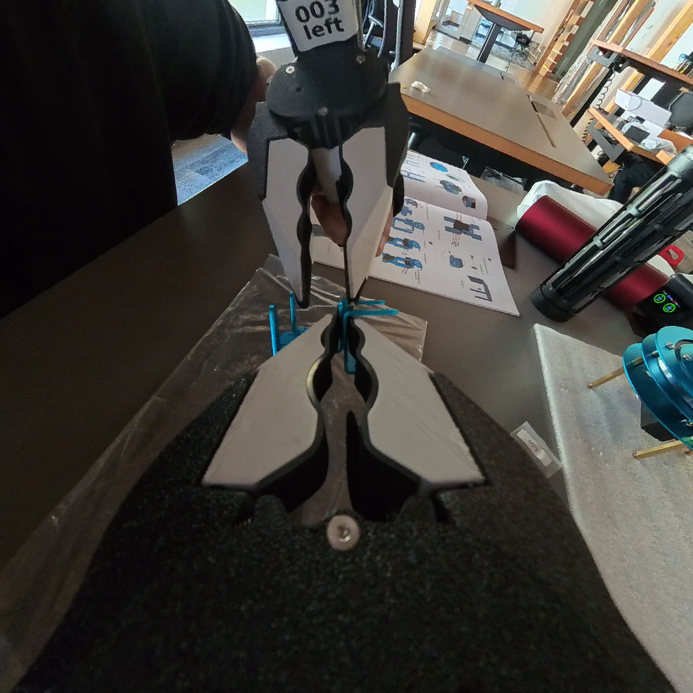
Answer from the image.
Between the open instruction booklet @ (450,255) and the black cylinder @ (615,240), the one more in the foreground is the black cylinder.
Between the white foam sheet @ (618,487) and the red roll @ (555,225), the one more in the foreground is the white foam sheet.
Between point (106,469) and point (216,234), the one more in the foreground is point (106,469).
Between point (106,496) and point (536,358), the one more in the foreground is point (106,496).
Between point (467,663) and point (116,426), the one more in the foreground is point (467,663).
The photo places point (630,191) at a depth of 2.078 m.
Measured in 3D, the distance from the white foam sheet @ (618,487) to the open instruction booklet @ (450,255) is 0.294 m.
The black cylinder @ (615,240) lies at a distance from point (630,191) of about 2.700 m.
